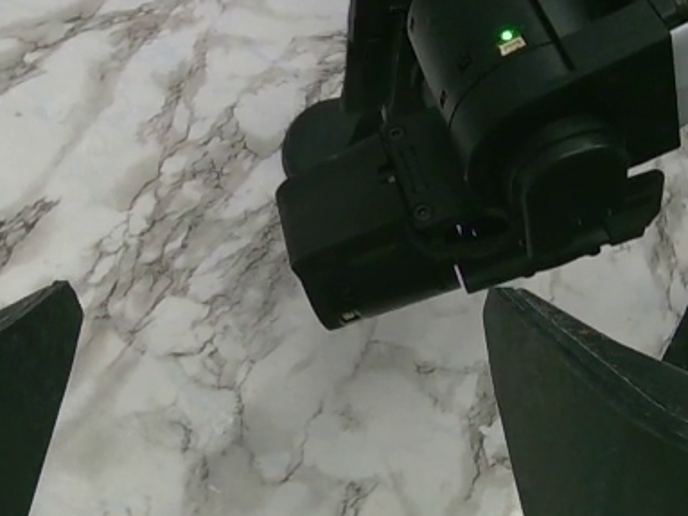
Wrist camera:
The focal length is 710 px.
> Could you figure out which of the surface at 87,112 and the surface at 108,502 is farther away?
the surface at 87,112
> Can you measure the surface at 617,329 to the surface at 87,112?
~40.7cm
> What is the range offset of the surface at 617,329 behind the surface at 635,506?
~41.4cm
